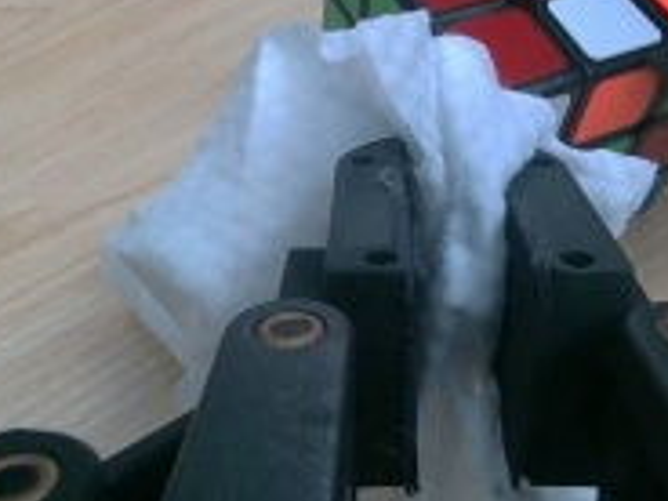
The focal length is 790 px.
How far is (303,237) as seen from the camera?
0.327 feet

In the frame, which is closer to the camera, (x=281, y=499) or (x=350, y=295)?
(x=281, y=499)

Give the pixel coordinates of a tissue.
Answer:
(328, 165)

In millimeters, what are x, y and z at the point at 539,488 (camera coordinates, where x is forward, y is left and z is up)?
(87, -22, -26)

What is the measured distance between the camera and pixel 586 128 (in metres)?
0.125

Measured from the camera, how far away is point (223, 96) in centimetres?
18.4

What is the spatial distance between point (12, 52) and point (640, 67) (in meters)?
0.144

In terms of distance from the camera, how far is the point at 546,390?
78 millimetres

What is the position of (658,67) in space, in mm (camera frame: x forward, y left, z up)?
(118, -51, 28)

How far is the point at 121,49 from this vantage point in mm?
191

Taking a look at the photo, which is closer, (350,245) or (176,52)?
(350,245)

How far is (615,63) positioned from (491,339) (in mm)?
54

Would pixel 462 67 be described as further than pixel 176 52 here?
No

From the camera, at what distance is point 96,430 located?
14.2 cm

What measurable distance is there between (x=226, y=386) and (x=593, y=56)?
0.081 m

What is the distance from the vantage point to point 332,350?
67 millimetres

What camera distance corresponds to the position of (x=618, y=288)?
0.238ft

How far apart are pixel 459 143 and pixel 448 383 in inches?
1.05
